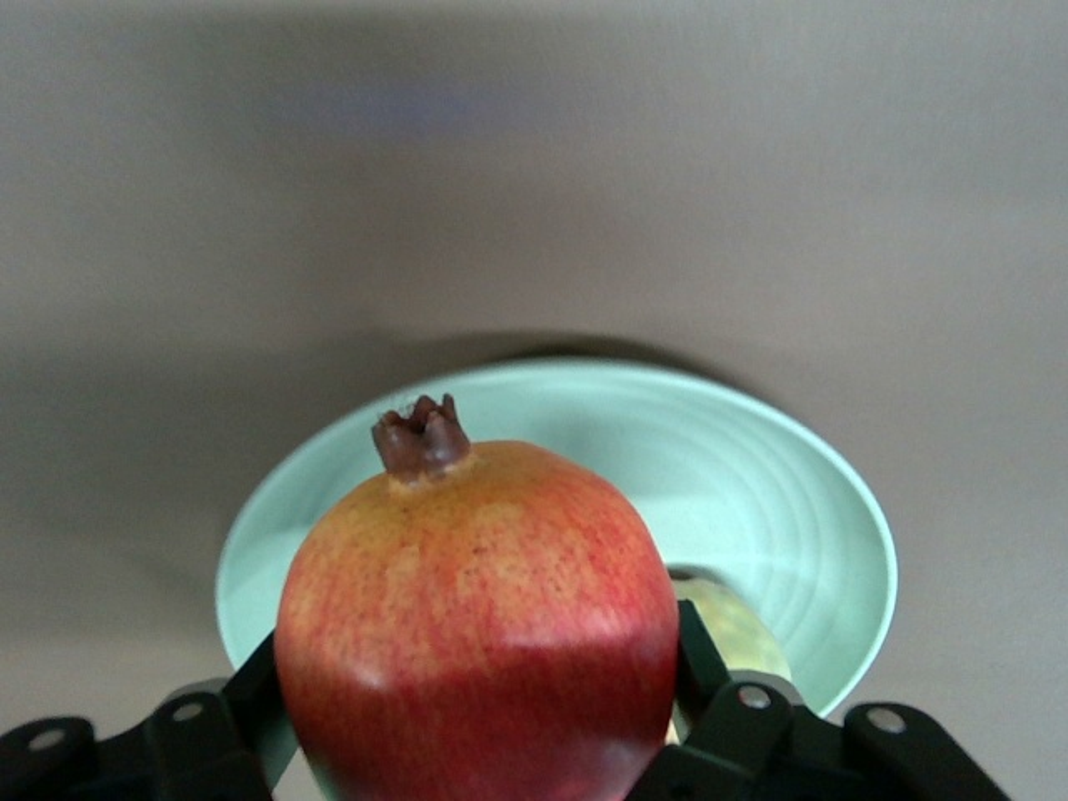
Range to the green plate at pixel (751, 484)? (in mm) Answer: It's roughly 206 millimeters from the lens.
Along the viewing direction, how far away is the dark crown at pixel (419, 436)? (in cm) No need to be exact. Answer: About 12 centimeters.
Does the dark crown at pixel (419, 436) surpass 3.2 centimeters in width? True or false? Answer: False
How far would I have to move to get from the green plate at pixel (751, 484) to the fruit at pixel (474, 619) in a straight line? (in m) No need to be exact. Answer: Around 0.13 meters.
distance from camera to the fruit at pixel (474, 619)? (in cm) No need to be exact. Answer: I'd estimate 10 centimeters.
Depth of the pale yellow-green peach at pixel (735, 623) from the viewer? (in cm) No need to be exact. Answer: About 22 centimeters.
